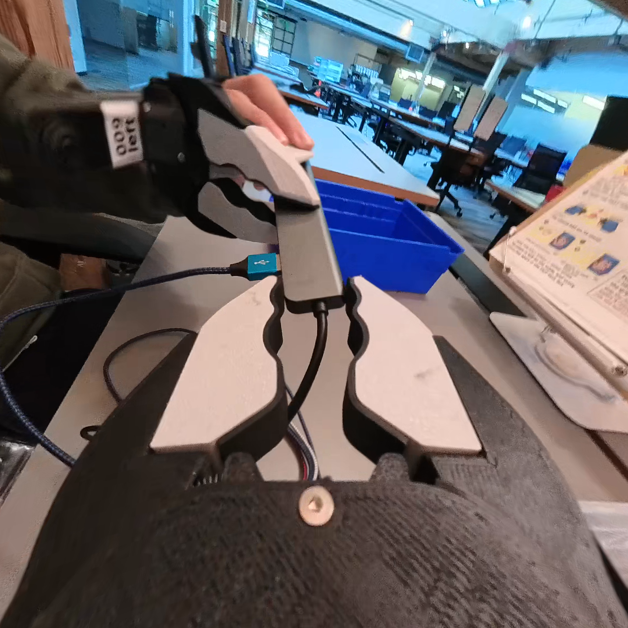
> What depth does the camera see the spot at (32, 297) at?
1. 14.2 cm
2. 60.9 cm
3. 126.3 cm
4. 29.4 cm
4.
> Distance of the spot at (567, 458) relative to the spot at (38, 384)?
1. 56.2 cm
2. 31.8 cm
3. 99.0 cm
1.
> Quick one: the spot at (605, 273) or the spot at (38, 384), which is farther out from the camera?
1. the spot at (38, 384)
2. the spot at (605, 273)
2.
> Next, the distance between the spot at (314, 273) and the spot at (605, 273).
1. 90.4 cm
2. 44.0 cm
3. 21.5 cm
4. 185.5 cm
2.
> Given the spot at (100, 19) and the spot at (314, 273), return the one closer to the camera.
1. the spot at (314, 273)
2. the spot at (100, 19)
1.
